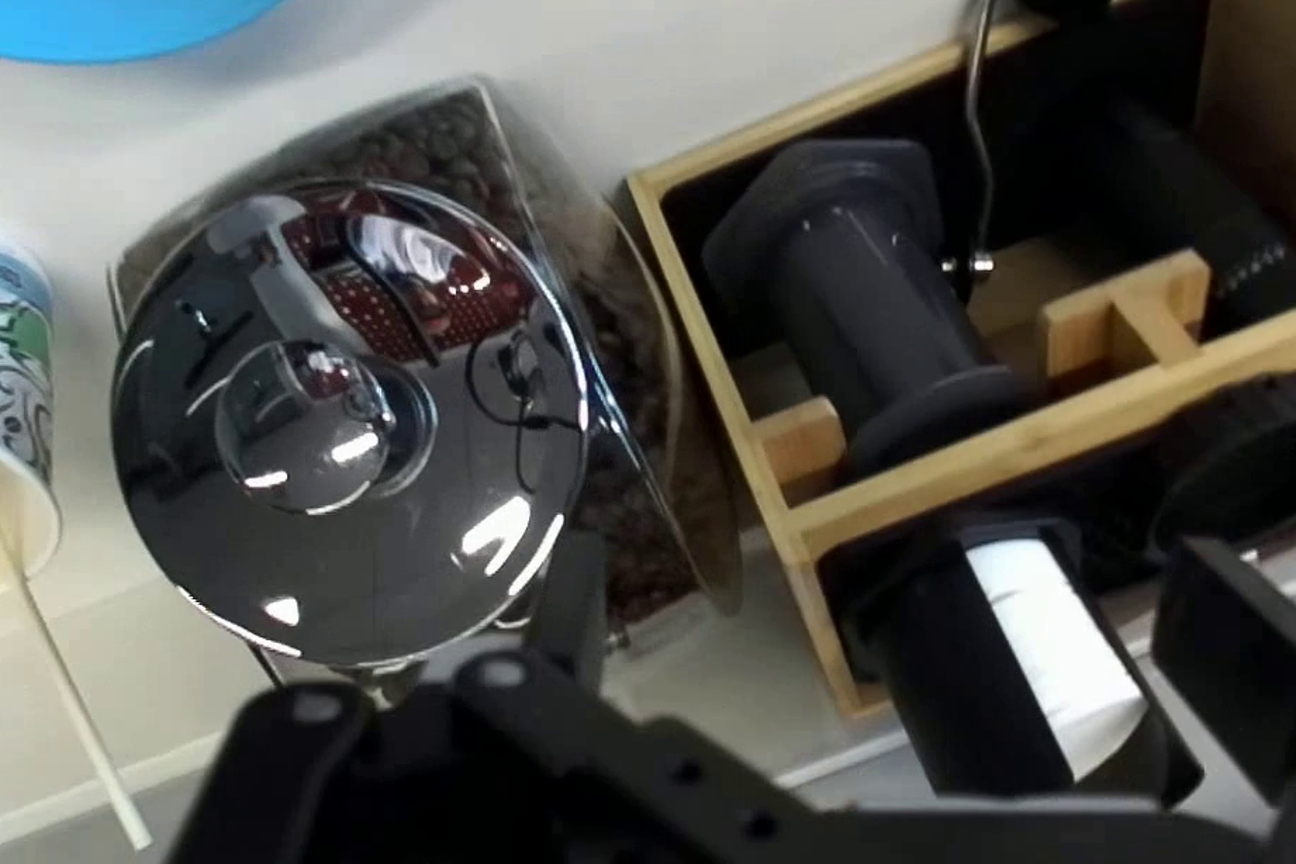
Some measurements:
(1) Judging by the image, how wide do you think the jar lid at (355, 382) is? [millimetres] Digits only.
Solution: 128
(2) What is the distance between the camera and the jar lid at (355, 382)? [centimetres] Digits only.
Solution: 27.2
